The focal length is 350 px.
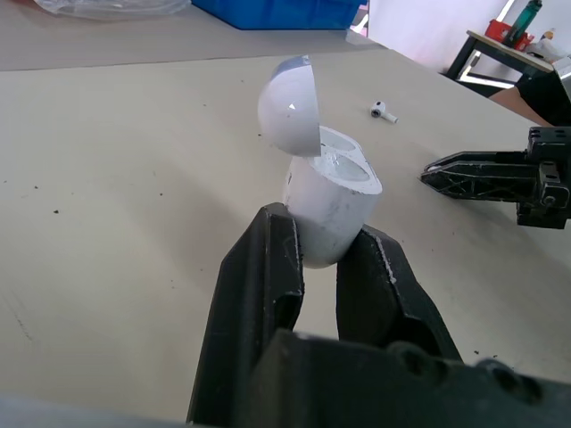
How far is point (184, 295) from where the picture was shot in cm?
14.0

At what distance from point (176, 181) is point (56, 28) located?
20.7cm

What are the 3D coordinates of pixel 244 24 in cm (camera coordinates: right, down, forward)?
(-5.1, -23.7, 43.5)

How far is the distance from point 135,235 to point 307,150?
4.24 inches

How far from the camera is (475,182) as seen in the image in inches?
9.86

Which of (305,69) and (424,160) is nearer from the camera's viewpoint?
(305,69)

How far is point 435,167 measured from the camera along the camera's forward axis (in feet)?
0.883

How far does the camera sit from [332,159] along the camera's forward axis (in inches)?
3.24

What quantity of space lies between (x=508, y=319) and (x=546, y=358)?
0.022 meters

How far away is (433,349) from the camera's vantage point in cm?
6.1

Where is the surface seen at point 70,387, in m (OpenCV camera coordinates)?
(-0.065, 0.053, 0.105)

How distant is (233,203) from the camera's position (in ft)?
0.613

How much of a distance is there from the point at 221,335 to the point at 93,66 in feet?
0.878

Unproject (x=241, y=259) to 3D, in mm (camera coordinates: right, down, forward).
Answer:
(-9, 9, 72)

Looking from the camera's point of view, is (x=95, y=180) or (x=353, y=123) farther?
(x=353, y=123)

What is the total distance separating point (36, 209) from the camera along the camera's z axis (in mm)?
146

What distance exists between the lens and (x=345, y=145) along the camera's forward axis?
0.317ft

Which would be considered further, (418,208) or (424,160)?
(424,160)

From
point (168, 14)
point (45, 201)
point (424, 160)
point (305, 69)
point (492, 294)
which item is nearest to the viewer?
point (305, 69)

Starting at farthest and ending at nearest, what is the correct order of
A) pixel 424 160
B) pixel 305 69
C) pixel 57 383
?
1. pixel 424 160
2. pixel 57 383
3. pixel 305 69

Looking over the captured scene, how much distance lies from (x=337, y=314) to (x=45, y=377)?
0.091m

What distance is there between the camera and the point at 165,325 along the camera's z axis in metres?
0.129

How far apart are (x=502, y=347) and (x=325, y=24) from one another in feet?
1.907
